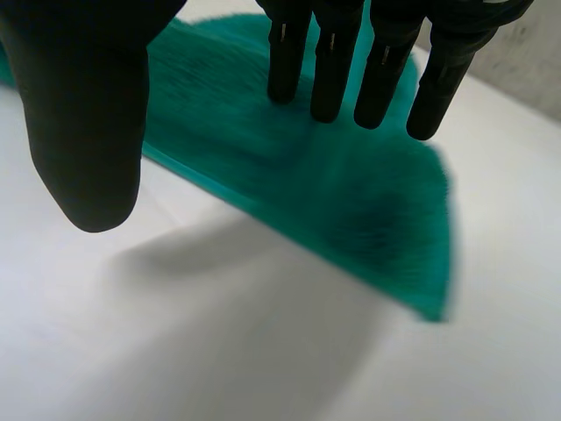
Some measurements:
**Question:** Of the spot at (363, 385) and the spot at (454, 152), which one is farther from the camera?
**Answer:** The spot at (454, 152)

**Question:** Tell which is farther away: the spot at (137, 326) or the spot at (551, 248).
**Answer:** The spot at (551, 248)

**Question:** Which of the spot at (15, 380) and the spot at (349, 367) is at the front, depth-wise?
**Answer:** The spot at (15, 380)

